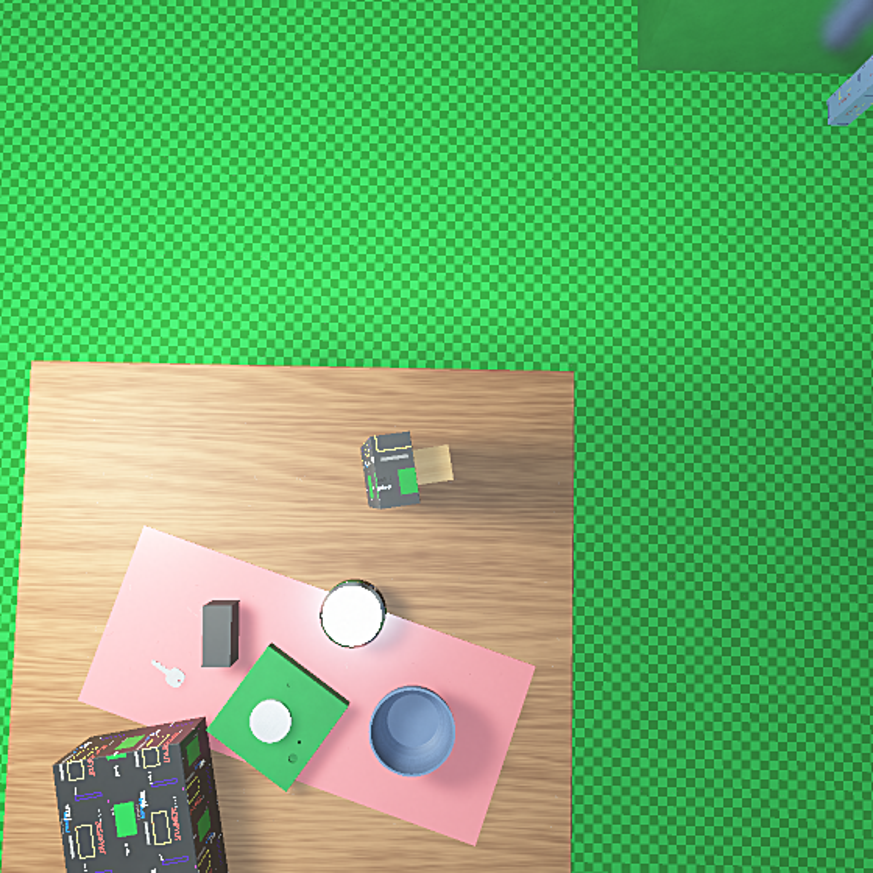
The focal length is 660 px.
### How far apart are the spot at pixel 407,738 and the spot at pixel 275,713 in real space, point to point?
Roughly 0.177 m.

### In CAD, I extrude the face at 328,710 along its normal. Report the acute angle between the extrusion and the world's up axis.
Roughly 0 degrees.

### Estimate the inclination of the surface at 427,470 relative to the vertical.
Roughly 90 degrees.

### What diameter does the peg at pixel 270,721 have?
Roughly 0.053 m.

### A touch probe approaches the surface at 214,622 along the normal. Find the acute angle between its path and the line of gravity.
Roughly 0 degrees.

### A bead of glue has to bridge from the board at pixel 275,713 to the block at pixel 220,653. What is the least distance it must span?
Roughly 0.022 m.

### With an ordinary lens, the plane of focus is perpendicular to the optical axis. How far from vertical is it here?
Roughly 86 degrees.

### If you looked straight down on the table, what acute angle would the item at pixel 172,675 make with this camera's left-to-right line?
Roughly 35 degrees.

